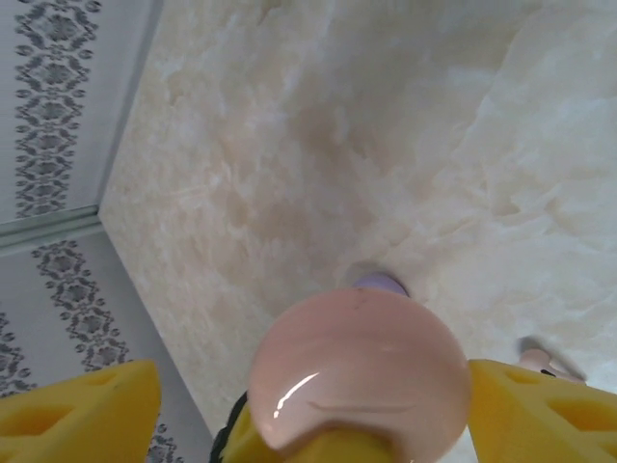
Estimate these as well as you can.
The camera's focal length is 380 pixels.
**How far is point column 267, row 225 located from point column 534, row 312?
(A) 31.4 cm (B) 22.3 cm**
B

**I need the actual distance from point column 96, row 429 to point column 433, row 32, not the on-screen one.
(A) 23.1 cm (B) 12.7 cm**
A

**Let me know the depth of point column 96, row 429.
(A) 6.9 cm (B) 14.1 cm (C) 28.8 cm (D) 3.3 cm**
A

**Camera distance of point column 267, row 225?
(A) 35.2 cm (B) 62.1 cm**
A

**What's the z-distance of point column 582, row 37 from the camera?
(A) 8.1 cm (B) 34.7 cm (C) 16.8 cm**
C

